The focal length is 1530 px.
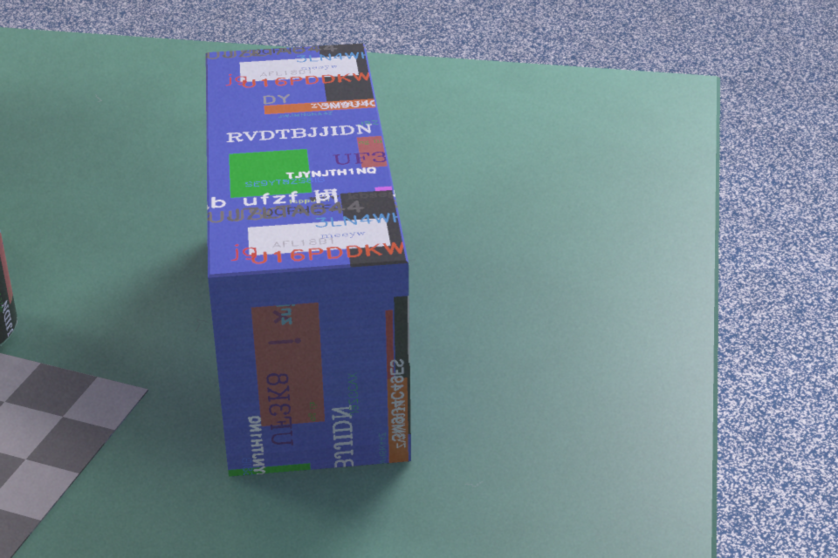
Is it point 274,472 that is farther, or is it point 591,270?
point 591,270

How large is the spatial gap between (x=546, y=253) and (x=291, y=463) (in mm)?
179

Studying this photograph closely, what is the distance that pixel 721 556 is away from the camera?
143.9 centimetres

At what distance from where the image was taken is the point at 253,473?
56.9 cm

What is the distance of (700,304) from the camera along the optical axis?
65.7cm

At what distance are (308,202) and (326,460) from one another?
0.097 m

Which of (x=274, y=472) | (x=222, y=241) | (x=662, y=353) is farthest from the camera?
(x=662, y=353)

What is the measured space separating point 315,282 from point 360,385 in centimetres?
4.9

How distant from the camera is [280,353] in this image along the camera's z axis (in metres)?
0.539

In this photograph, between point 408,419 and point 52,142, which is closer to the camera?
point 408,419

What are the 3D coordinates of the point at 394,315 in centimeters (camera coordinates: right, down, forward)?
(-0.8, 1.3, 53.5)

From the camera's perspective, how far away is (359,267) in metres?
0.522

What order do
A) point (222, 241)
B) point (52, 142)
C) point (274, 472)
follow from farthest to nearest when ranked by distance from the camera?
point (52, 142), point (274, 472), point (222, 241)

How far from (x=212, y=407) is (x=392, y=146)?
0.214m

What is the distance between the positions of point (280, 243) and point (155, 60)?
0.349m

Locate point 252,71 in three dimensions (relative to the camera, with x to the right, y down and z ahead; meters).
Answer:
(-0.069, -0.086, 0.638)

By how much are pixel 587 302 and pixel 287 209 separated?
165 mm

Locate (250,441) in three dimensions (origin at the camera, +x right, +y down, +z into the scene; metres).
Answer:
(-0.062, 0.060, 0.560)

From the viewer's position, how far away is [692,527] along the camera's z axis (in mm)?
546

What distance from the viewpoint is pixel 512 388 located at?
61.1 centimetres

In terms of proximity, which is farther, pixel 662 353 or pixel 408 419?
pixel 662 353

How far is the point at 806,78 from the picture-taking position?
2.227 metres

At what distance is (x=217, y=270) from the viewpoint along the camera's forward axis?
0.519m
